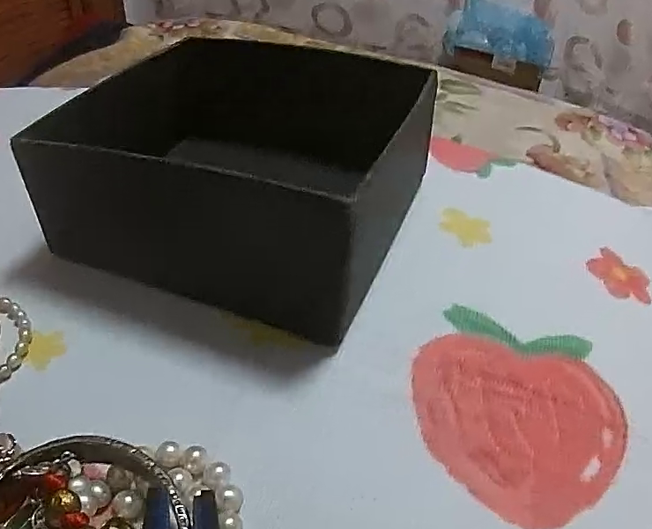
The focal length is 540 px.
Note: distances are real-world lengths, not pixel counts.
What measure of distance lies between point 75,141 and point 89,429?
0.121m

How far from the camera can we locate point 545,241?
237mm

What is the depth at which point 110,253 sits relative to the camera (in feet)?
0.620

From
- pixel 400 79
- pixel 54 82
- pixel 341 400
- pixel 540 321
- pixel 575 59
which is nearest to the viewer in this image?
pixel 341 400

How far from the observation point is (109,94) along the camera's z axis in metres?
0.215

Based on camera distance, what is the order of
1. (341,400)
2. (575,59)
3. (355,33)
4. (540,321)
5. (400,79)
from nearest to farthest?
(341,400) → (540,321) → (400,79) → (575,59) → (355,33)

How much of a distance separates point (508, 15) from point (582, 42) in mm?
286

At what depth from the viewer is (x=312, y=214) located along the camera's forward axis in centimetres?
14.5

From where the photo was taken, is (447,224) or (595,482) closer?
(595,482)

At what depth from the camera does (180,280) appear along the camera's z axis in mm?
184

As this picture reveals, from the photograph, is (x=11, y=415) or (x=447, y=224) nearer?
(x=11, y=415)

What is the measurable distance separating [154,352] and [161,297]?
27mm

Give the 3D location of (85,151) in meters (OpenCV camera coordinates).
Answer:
(-0.075, -0.039, 0.161)

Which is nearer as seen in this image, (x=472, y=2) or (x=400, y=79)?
(x=400, y=79)

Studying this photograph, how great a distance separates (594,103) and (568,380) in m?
2.005

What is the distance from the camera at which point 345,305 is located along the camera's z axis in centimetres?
16.4

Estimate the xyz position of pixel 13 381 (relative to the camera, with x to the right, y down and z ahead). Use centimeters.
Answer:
(-10.2, 3.7, 15.5)

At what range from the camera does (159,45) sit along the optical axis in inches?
47.21

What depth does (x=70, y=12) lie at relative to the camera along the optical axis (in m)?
1.142

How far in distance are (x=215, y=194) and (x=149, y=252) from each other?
4.2 centimetres

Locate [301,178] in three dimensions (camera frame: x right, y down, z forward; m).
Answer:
(-0.010, -0.041, 0.257)

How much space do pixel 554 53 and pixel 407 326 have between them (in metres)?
1.982

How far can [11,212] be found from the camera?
233mm
